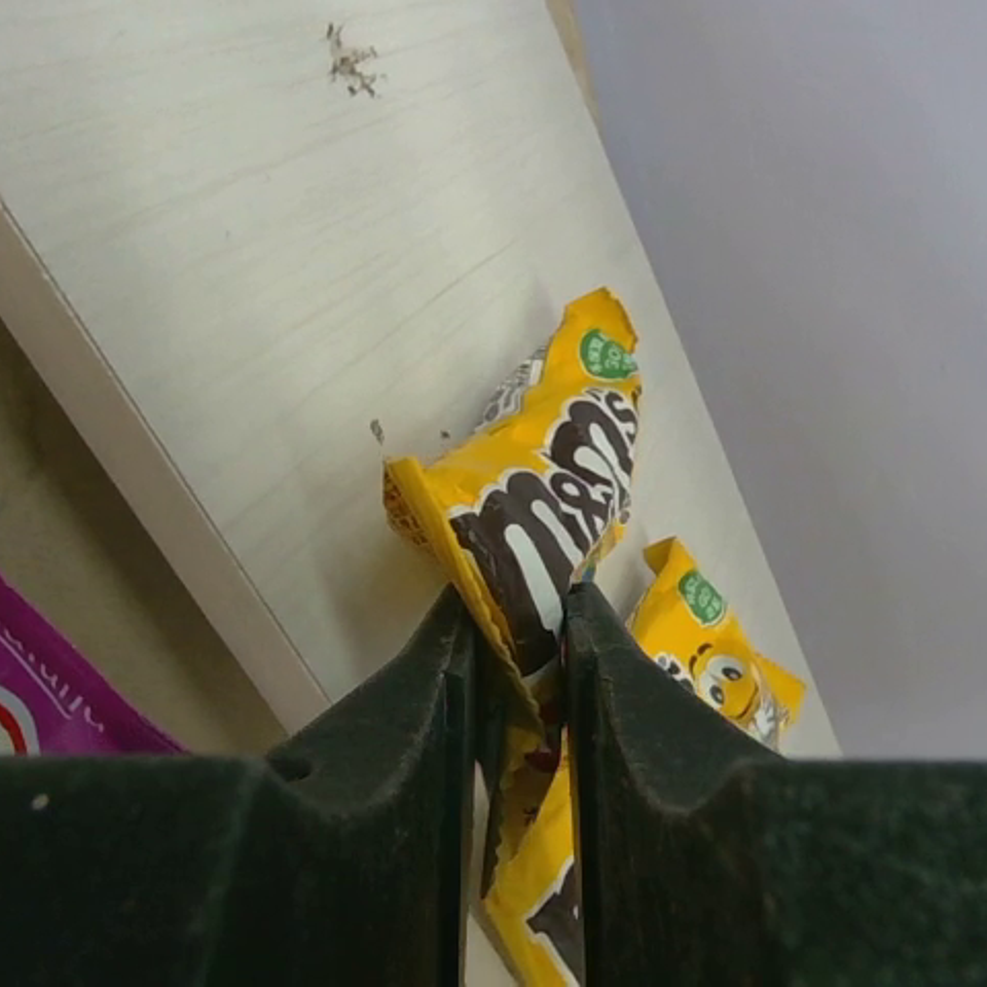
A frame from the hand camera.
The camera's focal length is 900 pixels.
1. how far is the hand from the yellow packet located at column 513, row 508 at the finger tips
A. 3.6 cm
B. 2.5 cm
B. 2.5 cm
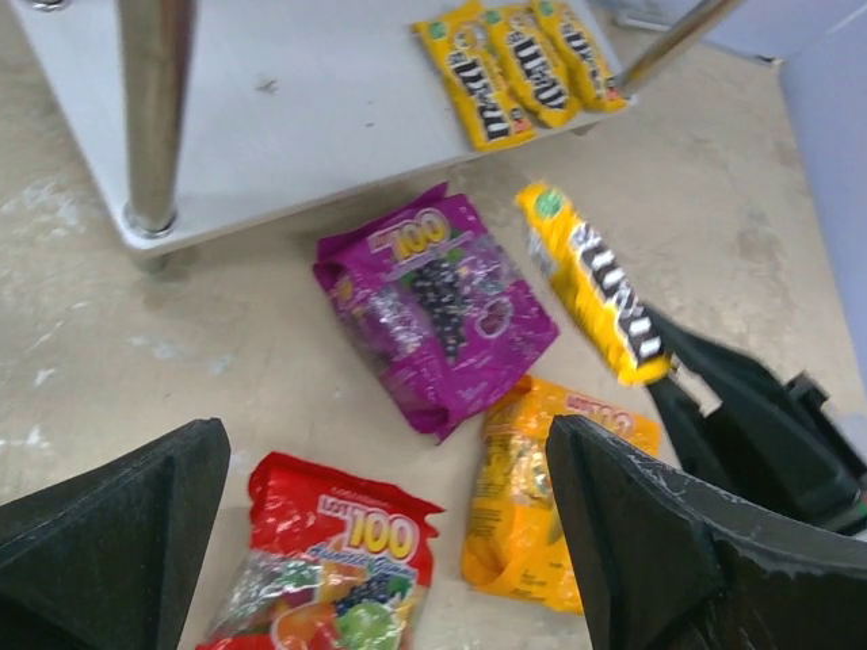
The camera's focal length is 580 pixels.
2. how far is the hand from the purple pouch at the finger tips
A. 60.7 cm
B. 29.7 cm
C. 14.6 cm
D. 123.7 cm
B. 29.7 cm
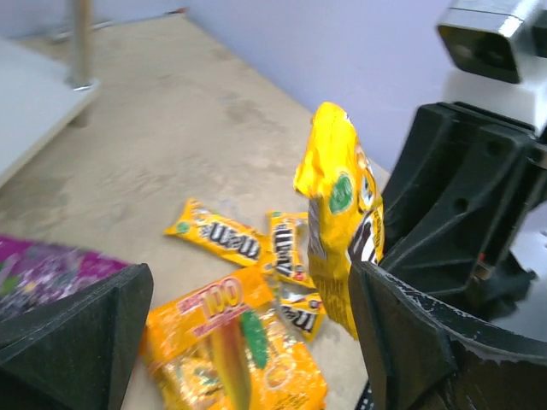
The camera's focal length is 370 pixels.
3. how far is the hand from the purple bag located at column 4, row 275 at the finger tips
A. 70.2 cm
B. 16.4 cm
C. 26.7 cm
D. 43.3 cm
C. 26.7 cm
